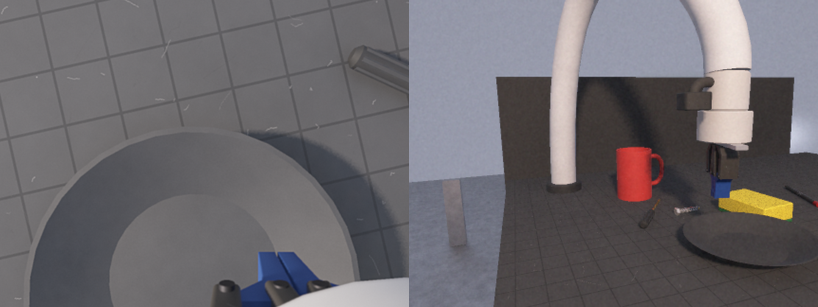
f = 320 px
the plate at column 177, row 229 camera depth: 8 in.
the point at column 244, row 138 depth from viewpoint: 7 in.
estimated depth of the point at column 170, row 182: 7 in.
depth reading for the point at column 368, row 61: 7 in.
